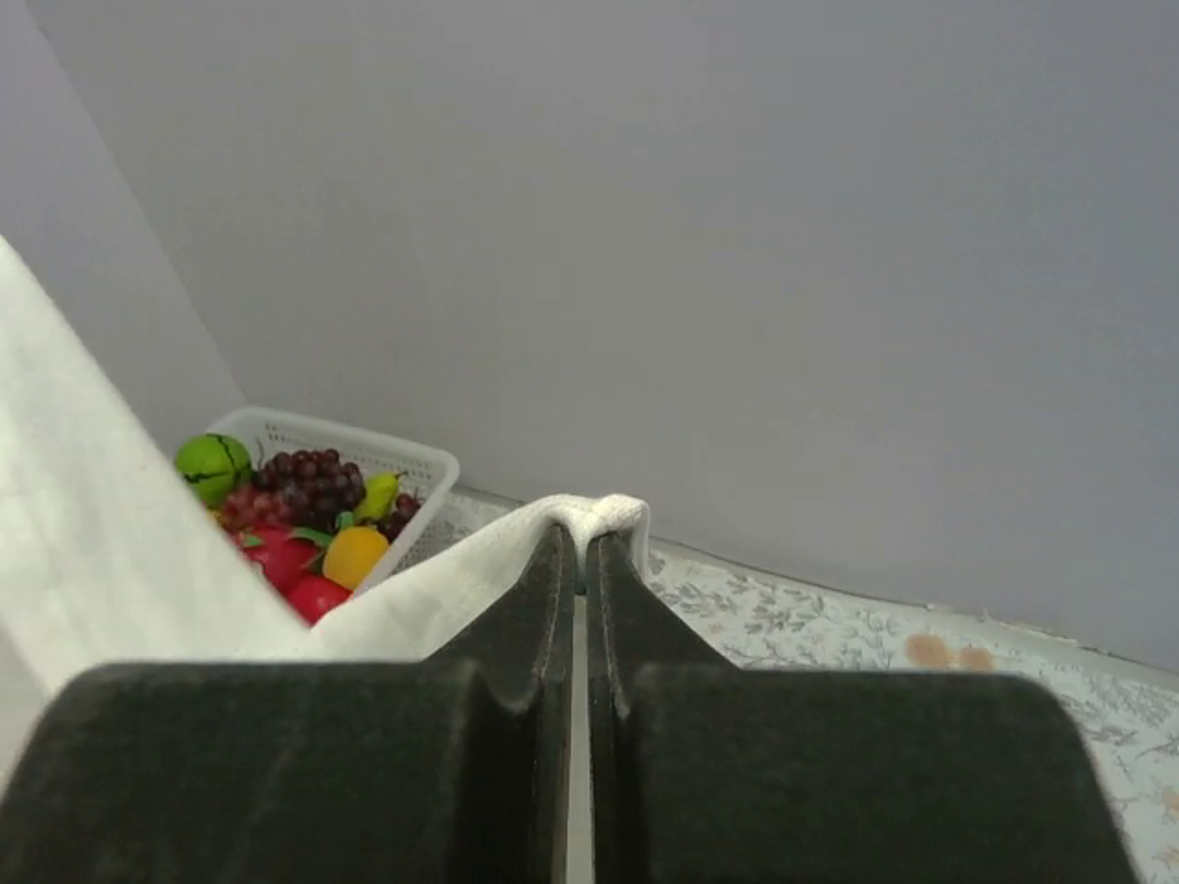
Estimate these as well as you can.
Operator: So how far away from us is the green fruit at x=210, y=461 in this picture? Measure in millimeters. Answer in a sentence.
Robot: The range from the camera to the green fruit at x=210, y=461 is 792 mm.
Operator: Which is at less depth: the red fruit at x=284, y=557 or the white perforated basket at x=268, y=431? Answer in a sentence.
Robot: Of the red fruit at x=284, y=557 and the white perforated basket at x=268, y=431, the lower depth value goes to the red fruit.
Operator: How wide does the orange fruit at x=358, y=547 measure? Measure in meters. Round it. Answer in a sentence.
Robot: The physical width of the orange fruit at x=358, y=547 comes out to 0.06 m.
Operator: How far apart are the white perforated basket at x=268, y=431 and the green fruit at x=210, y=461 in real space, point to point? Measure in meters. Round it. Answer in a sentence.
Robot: distance from the white perforated basket at x=268, y=431 to the green fruit at x=210, y=461 is roughly 0.09 m
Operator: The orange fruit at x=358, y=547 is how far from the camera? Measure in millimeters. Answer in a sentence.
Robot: Looking through the camera, the orange fruit at x=358, y=547 is about 692 mm away.
